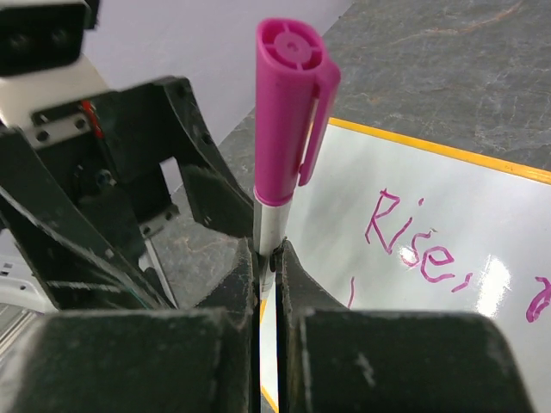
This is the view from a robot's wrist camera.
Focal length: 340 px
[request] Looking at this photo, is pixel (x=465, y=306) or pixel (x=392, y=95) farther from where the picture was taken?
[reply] pixel (x=392, y=95)
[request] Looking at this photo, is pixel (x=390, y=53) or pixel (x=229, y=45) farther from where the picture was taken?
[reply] pixel (x=229, y=45)
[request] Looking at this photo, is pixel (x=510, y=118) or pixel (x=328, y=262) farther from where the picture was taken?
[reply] pixel (x=510, y=118)
